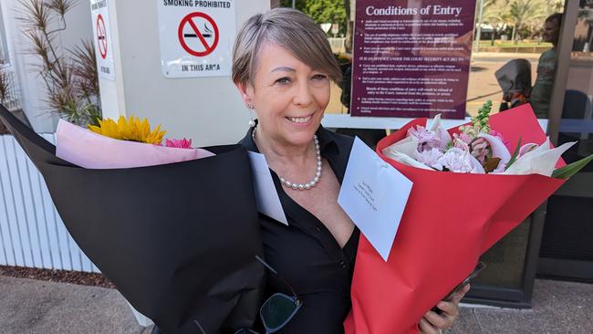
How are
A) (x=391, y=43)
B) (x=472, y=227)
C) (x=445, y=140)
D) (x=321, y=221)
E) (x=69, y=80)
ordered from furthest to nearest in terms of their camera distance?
1. (x=69, y=80)
2. (x=391, y=43)
3. (x=321, y=221)
4. (x=445, y=140)
5. (x=472, y=227)

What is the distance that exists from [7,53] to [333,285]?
18.5 ft

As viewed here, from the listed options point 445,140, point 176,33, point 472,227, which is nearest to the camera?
point 472,227

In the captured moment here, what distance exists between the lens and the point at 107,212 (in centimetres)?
92

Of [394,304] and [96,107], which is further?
[96,107]

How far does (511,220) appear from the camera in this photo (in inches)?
41.4

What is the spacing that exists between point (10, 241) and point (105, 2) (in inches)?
108

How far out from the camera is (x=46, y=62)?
174 inches

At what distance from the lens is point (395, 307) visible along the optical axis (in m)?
1.11

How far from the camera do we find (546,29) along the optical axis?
10.5 ft

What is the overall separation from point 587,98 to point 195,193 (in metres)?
3.62

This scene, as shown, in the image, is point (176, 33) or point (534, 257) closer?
point (176, 33)

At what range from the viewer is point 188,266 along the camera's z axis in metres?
0.96

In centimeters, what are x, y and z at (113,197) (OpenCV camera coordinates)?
(-38, 6, 91)

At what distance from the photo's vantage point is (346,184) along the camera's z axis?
1247 mm

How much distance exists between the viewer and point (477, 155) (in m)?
1.08

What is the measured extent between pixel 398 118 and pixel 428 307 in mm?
2467

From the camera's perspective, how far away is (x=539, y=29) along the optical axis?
10.6 feet

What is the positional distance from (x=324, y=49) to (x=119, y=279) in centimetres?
85

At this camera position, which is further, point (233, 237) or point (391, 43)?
point (391, 43)

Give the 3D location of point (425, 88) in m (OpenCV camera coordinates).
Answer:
(0.98, -0.59, 3.35)

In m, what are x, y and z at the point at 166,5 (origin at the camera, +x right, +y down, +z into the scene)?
(-0.79, -0.99, 2.70)

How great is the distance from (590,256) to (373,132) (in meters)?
2.19
